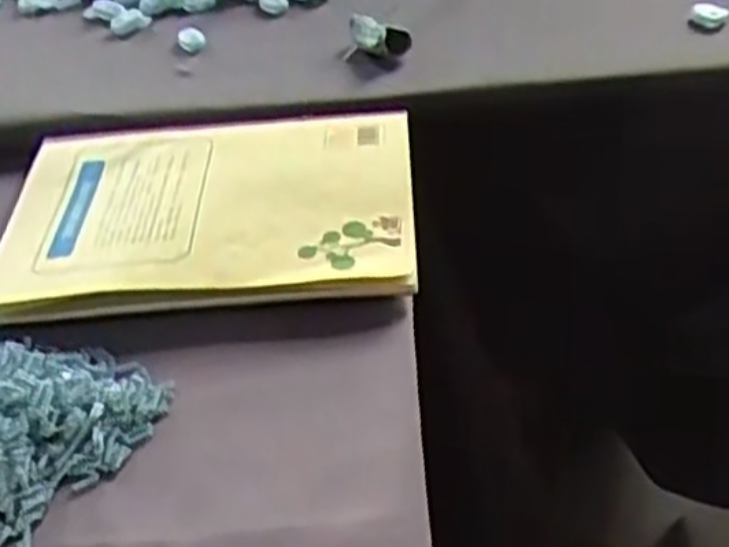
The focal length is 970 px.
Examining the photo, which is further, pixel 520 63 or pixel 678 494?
pixel 678 494

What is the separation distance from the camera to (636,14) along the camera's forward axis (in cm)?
59.7

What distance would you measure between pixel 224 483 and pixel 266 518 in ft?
0.085

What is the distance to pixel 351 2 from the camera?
2.128 feet

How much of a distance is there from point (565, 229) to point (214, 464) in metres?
0.322

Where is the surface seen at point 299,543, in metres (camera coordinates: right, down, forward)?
(-0.025, 0.102, 0.369)

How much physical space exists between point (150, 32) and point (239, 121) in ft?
0.480

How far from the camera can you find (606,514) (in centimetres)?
93.7

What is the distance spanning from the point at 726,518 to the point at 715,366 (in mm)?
286

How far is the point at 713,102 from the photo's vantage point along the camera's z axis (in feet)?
1.843

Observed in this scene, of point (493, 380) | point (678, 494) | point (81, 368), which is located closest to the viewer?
point (81, 368)

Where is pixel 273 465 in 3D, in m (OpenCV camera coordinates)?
(-0.037, 0.078, 0.398)

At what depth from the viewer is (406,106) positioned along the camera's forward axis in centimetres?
57.0

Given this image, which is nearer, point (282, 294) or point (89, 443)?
point (89, 443)

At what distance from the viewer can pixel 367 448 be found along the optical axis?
1.304 feet

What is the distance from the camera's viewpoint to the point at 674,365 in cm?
71.9

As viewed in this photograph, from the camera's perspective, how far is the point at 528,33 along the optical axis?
0.593 meters

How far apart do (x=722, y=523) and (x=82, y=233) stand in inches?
27.69

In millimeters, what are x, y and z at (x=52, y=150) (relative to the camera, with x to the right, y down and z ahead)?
(-179, -71, 568)

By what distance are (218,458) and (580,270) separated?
0.341m

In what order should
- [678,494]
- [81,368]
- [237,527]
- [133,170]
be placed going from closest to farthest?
[237,527] → [81,368] → [133,170] → [678,494]

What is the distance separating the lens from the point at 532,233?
0.641 m

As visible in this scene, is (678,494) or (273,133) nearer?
(273,133)
